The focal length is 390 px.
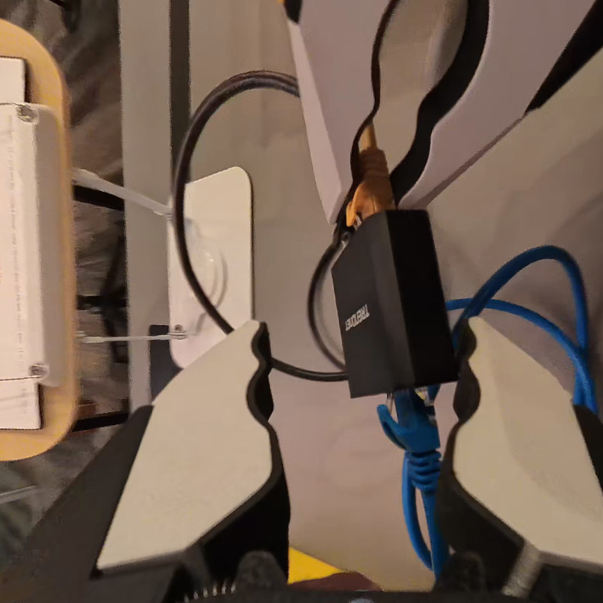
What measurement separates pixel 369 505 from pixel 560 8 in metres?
0.330

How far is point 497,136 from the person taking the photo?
111 mm

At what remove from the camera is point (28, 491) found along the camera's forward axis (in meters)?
3.532

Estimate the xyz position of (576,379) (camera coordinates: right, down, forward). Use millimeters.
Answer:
(160, 45, 201)

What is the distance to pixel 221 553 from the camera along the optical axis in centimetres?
6.3

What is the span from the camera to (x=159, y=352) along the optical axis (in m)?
0.586

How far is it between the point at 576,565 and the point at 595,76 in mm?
272

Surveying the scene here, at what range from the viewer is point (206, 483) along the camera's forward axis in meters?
0.071

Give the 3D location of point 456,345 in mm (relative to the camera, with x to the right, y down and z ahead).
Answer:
(50, 14, 117)

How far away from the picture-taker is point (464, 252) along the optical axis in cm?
26.8

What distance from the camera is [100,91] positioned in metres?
2.625

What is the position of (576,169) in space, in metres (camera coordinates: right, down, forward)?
(0.165, -0.077, 0.221)

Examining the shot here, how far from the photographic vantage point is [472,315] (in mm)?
166

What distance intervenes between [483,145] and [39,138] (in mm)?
343

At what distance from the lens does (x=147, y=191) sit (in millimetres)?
612
